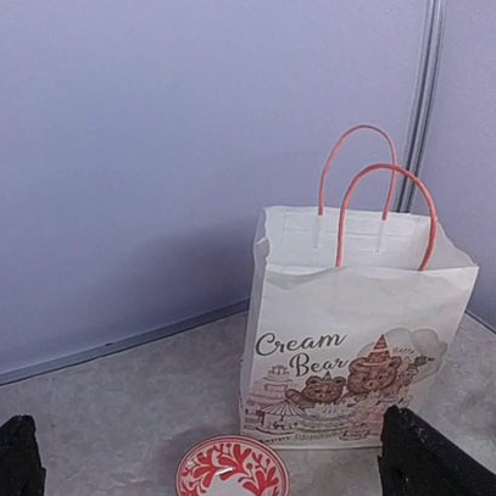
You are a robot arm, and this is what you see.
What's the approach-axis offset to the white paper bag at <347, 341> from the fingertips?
~23.2 centimetres.

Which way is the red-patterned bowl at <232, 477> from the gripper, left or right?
Right.

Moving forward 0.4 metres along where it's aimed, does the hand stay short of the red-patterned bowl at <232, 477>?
No.

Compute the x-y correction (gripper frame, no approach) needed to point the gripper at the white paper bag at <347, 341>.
Right: 13.4 centimetres, then down: 17.6 centimetres.

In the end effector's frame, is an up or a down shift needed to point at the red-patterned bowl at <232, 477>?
Down.

